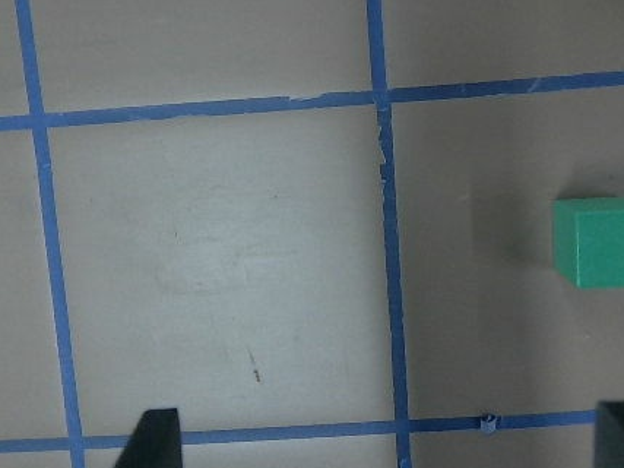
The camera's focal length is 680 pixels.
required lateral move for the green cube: Right
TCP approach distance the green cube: 25.9 centimetres
